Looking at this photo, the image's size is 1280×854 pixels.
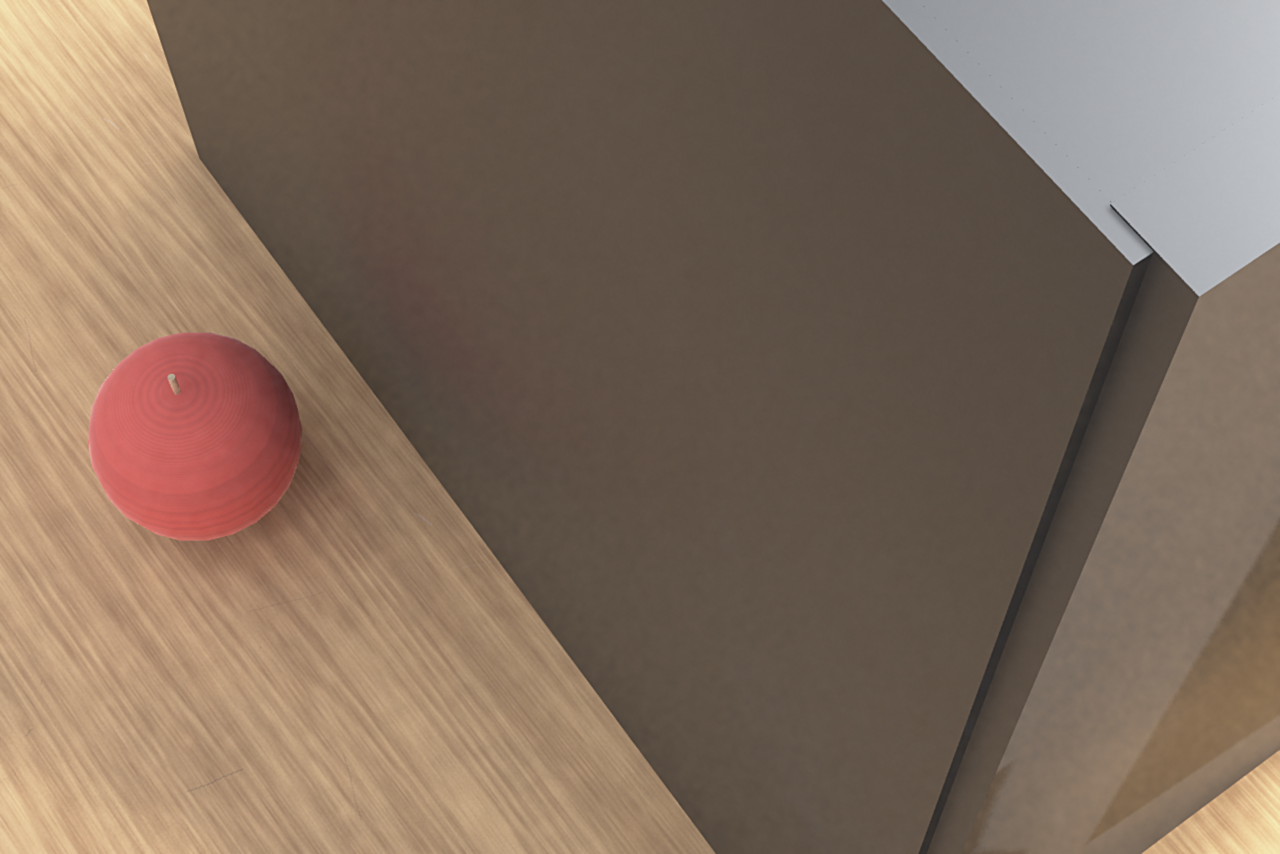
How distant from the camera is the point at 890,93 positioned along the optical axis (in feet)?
1.053

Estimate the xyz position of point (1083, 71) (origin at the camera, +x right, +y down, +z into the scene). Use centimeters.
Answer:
(6.0, -4.8, 30.2)

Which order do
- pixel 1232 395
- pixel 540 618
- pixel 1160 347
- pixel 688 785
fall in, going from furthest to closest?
pixel 540 618 → pixel 688 785 → pixel 1232 395 → pixel 1160 347

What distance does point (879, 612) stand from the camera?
0.455m

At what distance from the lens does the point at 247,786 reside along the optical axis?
2.488 ft

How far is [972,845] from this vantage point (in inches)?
20.20

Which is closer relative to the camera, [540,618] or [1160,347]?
[1160,347]

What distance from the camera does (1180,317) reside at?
29.2cm

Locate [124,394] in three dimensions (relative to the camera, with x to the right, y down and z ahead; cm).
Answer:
(-17.5, -1.1, 75.5)

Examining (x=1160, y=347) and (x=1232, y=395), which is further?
(x=1232, y=395)

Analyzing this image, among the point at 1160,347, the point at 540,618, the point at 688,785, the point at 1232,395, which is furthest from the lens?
the point at 540,618

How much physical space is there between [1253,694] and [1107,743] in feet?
0.356

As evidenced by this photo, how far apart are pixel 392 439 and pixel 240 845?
0.158 metres

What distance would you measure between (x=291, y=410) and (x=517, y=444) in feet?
0.458

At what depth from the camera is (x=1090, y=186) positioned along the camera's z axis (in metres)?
0.293

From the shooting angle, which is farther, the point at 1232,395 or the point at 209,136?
the point at 209,136

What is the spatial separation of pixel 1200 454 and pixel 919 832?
0.191 metres

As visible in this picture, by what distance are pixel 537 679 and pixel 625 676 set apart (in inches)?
2.73

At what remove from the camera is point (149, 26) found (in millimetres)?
903

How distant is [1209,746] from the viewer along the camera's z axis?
63.8cm

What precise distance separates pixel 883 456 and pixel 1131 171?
0.389ft

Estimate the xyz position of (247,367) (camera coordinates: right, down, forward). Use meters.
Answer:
(-0.135, -0.020, 0.764)

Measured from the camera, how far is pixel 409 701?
0.772 meters
